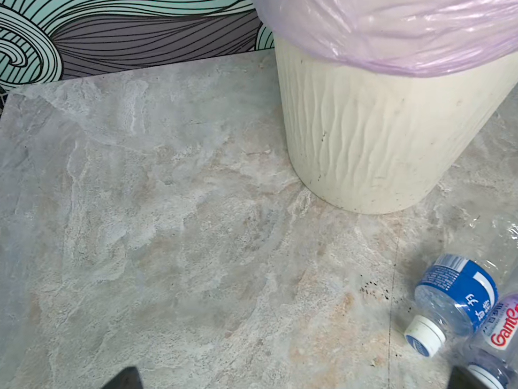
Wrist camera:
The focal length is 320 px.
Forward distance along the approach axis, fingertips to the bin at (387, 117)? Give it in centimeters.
18.8 centimeters
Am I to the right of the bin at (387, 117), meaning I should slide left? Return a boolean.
False
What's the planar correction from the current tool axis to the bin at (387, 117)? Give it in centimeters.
Right: 7.6 centimeters / up: 2.8 centimeters
